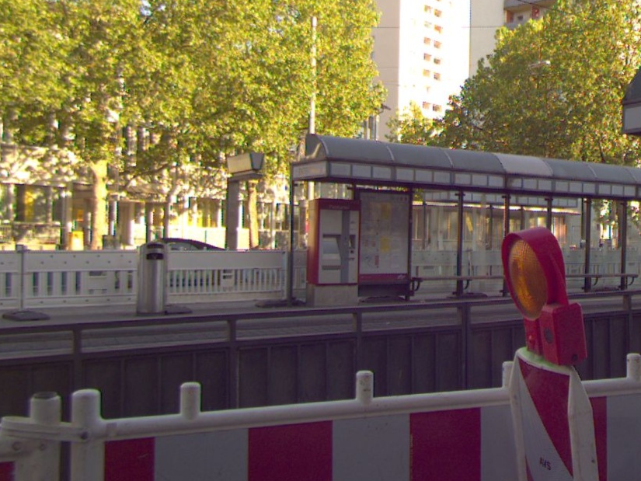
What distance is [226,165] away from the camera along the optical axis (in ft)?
67.2

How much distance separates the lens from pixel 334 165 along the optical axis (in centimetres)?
1360

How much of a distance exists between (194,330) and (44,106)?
90.9 feet

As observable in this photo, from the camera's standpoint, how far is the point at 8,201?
4205cm

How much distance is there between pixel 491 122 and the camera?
52.2 meters

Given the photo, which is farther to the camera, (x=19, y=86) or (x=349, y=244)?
(x=19, y=86)

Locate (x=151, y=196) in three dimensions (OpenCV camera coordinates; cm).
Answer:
(-908, -238, 4541)

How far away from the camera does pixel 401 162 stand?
46.6 ft

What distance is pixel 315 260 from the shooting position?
14.6 meters

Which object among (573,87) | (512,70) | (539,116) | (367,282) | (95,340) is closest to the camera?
(95,340)

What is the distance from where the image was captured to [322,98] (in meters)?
43.0

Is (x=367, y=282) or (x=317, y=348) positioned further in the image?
(x=367, y=282)

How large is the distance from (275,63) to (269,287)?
20.3m

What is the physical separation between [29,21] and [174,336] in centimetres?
2224

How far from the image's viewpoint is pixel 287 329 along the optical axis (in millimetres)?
11903

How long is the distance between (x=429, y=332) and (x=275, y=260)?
4.64 metres

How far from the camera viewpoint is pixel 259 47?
3796 centimetres

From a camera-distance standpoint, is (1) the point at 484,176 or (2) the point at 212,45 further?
(2) the point at 212,45

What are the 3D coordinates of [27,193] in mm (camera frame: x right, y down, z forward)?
(-14595, -2334, 43142)

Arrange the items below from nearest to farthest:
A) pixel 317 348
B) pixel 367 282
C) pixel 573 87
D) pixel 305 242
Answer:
pixel 317 348, pixel 305 242, pixel 367 282, pixel 573 87

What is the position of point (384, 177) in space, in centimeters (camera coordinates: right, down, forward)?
(133, -125, 1593)

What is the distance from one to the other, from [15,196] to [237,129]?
14.8 meters

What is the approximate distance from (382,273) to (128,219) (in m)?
33.4
